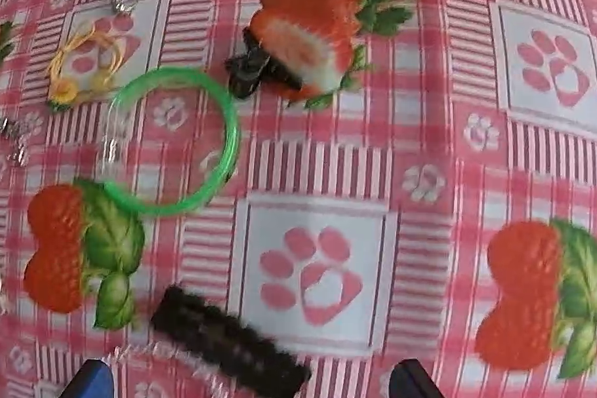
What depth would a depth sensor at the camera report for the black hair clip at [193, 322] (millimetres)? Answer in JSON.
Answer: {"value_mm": 194}
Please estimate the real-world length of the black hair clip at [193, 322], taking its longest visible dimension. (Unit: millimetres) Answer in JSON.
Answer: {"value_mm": 79}
